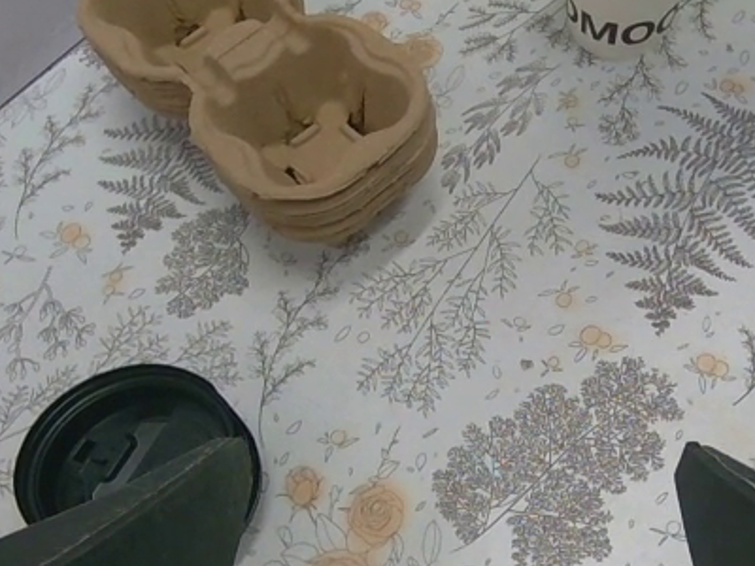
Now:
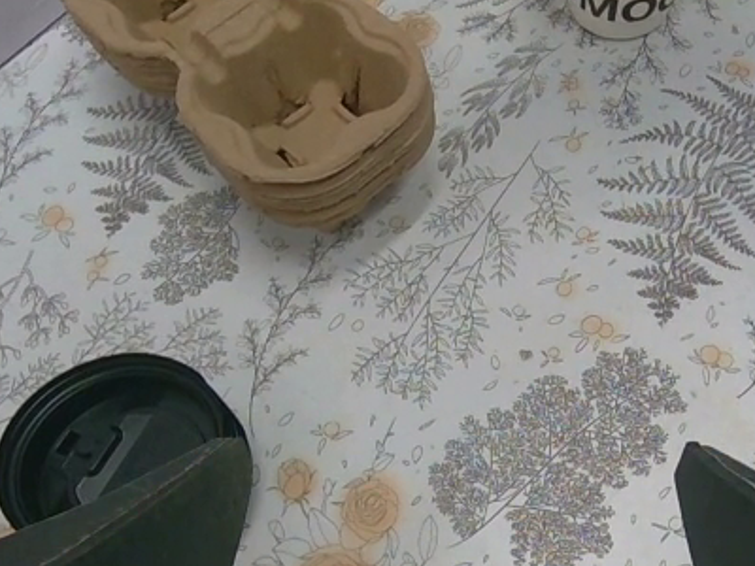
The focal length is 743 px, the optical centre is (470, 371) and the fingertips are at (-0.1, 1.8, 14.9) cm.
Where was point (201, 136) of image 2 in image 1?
[212, 156]
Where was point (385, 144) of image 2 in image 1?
[389, 162]
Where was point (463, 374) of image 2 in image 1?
[465, 383]
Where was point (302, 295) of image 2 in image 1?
[310, 307]
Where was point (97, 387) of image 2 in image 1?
[112, 397]
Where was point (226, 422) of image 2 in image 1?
[236, 430]
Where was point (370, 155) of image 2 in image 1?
[375, 172]
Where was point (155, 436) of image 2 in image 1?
[168, 444]
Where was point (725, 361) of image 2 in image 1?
[721, 369]
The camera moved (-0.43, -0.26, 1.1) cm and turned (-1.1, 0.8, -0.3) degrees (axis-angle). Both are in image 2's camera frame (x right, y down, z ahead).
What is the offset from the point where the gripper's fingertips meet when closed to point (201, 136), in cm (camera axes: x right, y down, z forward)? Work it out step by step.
In image 1: (212, 156)
Lens distortion: small
Without the rotation = (212, 156) rotated by (1.1, -0.8, 0.3) degrees = (200, 138)
Shift in y = 138 − 136 = 2 px, too small to triangulate
Depth by eye ≈ 33.2 cm
Right of the camera = (x − centre x) × depth / focal length = (201 − 470) × 33.2 / 743 = -12.0 cm
Down from the camera = (y − centre y) × depth / focal length = (136 − 371) × 33.2 / 743 = -10.5 cm
From the fingertips = (right, down, depth) − fingertips = (-12.0, -10.5, 33.2) − (-0.1, 1.8, 14.9) = (-11.9, -12.3, 18.3) cm
Would closing now pinch that exact spot? no
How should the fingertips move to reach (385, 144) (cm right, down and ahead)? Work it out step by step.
In image 1: (389, 162)
Lens distortion: small
Without the rotation = (389, 162) rotated by (1.1, -0.8, 0.3) degrees = (379, 146)
Shift in x = 379 − 385 = -6 px, too small to triangulate
Depth by eye ≈ 33.4 cm
Right of the camera = (x − centre x) × depth / focal length = (385 − 470) × 33.4 / 743 = -3.8 cm
Down from the camera = (y − centre y) × depth / focal length = (144 − 371) × 33.4 / 743 = -10.2 cm
From the fingertips = (right, down, depth) − fingertips = (-3.8, -10.2, 33.4) − (-0.1, 1.8, 14.9) = (-3.7, -12.0, 18.5) cm
Would closing now pinch that exact spot? no
